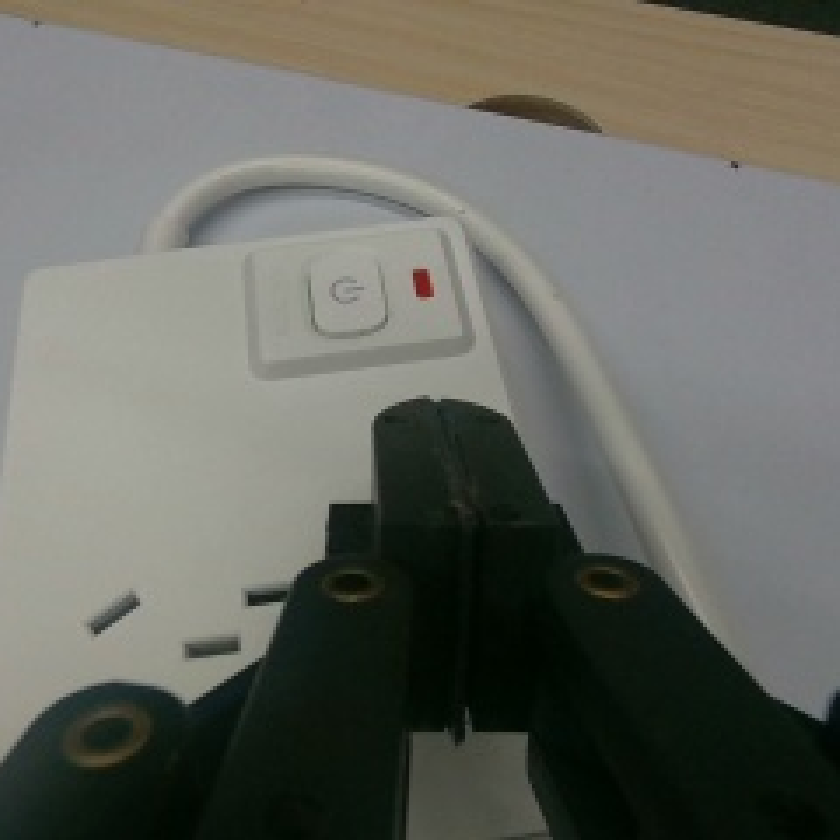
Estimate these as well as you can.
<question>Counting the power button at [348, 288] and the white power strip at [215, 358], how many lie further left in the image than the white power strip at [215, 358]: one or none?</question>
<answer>none</answer>
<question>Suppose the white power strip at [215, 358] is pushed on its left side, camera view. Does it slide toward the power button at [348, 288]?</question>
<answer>yes</answer>
